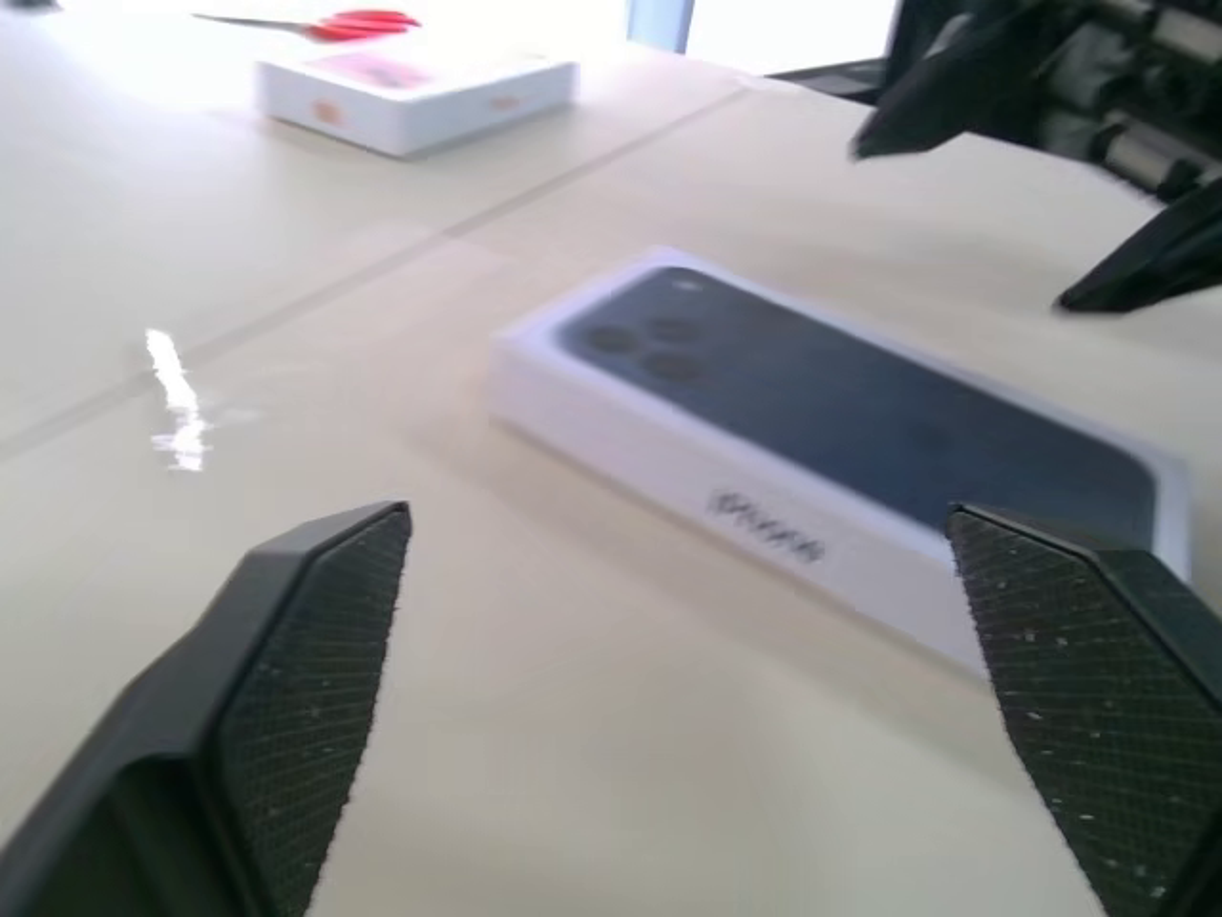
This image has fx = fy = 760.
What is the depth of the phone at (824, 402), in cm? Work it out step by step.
Real size ≈ 15.3 cm
Edges: (595, 306), (1152, 541)
Size in the image = √((1152 - 595)² + (541 - 306)²) = 605 px
Distance from the camera = focal length × real size / size in the image = 760 × 15.3 / 605 = 19.2 cm
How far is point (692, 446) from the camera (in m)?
0.18
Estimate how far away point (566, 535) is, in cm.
17.8
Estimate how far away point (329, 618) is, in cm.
7.5
